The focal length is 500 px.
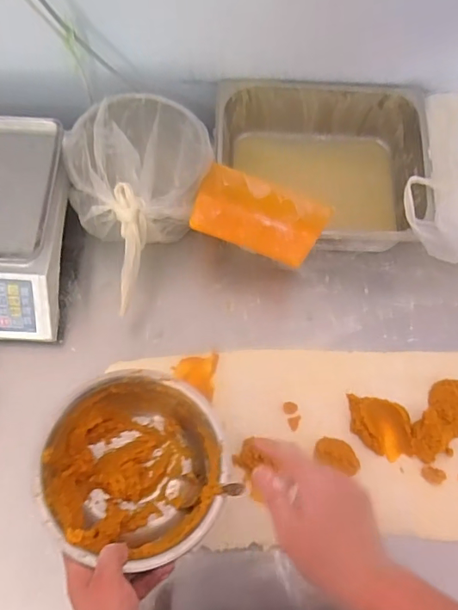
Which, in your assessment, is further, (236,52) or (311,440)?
(236,52)

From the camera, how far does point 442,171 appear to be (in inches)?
29.15

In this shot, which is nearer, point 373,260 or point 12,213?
point 12,213

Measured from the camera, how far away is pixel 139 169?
730mm

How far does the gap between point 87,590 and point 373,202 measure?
71.1cm

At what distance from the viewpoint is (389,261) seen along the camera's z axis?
819 millimetres

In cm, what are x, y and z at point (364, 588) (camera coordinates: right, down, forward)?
(11.1, 23.1, 39.3)

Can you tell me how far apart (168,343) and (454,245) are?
17.01 inches

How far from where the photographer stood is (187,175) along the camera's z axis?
730mm

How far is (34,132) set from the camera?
0.763 m

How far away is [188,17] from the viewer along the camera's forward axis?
77.2cm

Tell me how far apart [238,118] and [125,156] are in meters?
0.229

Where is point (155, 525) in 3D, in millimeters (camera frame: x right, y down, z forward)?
(-87, 261, 577)

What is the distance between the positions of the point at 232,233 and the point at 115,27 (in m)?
0.351

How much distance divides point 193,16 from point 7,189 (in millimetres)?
375

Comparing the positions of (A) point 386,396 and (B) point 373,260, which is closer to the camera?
(A) point 386,396

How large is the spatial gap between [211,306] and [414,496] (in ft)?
1.299

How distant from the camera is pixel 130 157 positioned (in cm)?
72.1

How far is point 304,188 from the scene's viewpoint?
0.920m

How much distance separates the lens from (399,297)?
793mm

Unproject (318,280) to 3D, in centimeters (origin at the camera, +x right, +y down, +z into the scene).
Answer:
(14.2, -3.7, 79.8)
